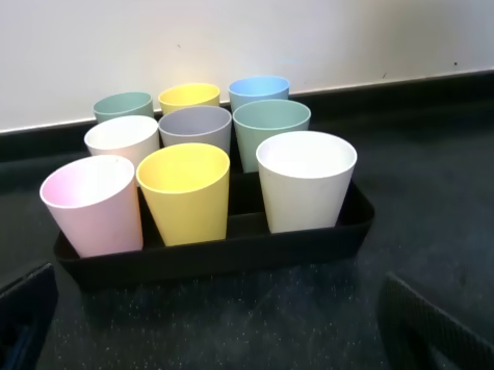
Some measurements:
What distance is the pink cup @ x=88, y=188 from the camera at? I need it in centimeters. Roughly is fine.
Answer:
Depth: 29 cm.
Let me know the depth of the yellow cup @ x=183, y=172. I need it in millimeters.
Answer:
The camera is 301 mm from the yellow cup @ x=183, y=172.
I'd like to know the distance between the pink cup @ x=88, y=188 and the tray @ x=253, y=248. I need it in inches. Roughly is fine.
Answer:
I get 6 in.
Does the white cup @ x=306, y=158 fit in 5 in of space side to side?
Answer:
Yes
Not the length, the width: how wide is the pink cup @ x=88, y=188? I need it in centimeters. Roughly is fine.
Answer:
Probably around 6 cm.
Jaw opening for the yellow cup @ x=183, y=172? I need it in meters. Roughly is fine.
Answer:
Close to 0.06 m.
